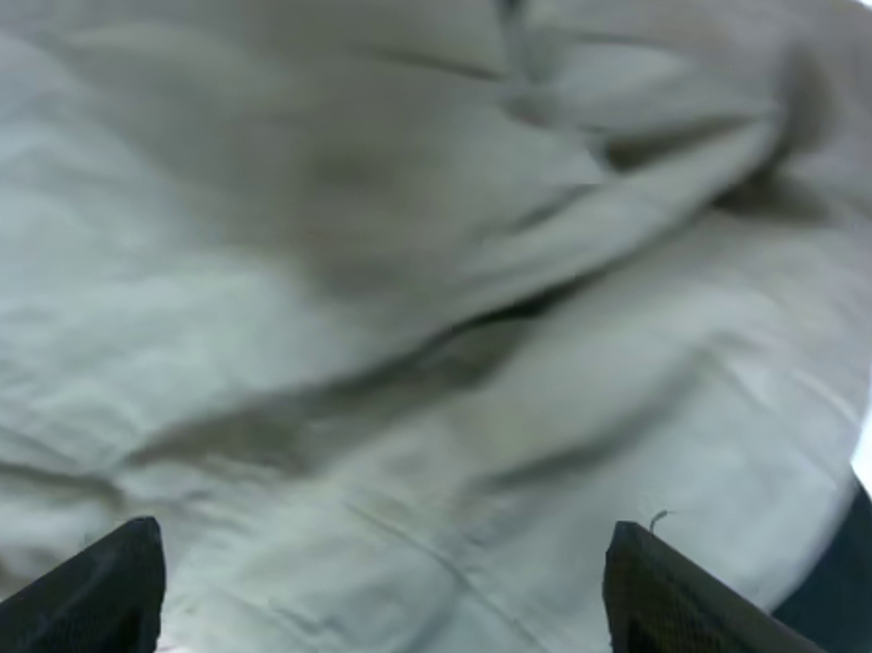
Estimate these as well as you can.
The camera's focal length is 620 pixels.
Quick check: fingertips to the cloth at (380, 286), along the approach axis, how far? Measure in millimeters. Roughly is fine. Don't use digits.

two hundred thirty-four millimetres

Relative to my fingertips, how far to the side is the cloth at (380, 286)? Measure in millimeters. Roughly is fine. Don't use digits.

left: four millimetres

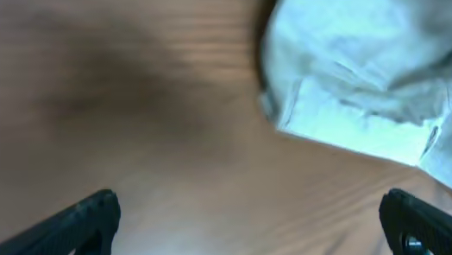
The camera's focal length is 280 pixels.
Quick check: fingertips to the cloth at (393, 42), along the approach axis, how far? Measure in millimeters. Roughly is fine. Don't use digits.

two hundred eighty-eight millimetres

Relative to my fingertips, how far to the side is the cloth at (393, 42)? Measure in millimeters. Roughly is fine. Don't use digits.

right: one hundred eighty-four millimetres

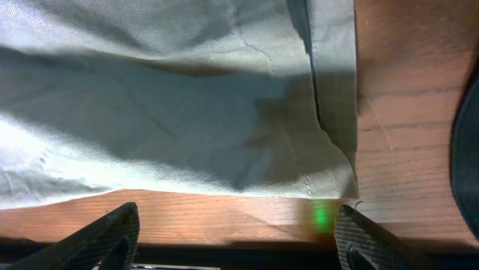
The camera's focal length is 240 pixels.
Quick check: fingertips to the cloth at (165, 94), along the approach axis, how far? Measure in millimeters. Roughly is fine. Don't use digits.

sixty millimetres

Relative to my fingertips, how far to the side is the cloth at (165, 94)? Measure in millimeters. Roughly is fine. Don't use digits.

left: forty millimetres

